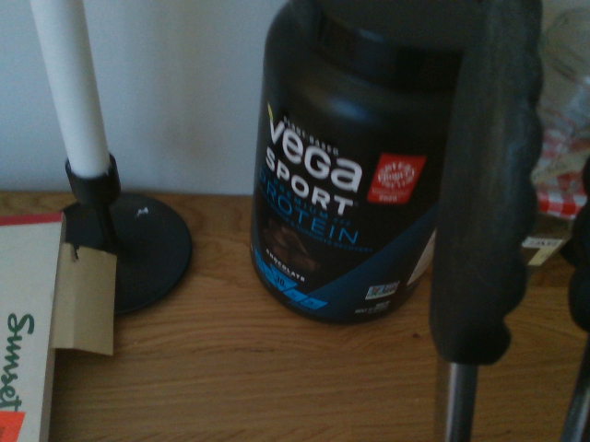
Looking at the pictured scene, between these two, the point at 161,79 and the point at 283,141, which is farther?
the point at 161,79

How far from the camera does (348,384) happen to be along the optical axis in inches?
14.21

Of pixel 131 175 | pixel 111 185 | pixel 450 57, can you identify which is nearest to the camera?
pixel 450 57

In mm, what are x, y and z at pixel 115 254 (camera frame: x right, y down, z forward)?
(-125, 27, 389)

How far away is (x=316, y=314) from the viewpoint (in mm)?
367

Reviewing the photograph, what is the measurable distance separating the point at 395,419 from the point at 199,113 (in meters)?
0.238

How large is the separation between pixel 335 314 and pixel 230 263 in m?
0.090

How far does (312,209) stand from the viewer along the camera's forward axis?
0.288 metres

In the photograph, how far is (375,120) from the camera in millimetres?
234

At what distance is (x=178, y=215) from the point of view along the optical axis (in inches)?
16.50

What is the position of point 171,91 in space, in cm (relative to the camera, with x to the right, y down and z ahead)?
(-8.2, -8.2, 36.8)

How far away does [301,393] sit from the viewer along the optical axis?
353mm

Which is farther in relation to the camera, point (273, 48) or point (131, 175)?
point (131, 175)

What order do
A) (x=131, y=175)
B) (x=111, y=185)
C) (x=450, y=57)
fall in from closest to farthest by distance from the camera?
1. (x=450, y=57)
2. (x=111, y=185)
3. (x=131, y=175)

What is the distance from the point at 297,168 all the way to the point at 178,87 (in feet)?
0.440

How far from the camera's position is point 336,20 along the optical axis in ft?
0.721

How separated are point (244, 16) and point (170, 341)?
208 mm

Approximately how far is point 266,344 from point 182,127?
161 mm

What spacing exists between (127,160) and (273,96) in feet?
0.619

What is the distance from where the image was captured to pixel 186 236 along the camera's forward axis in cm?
40.8

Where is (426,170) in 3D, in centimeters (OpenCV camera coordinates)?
(5.9, -2.0, 25.4)

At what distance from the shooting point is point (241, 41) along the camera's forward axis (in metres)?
0.343
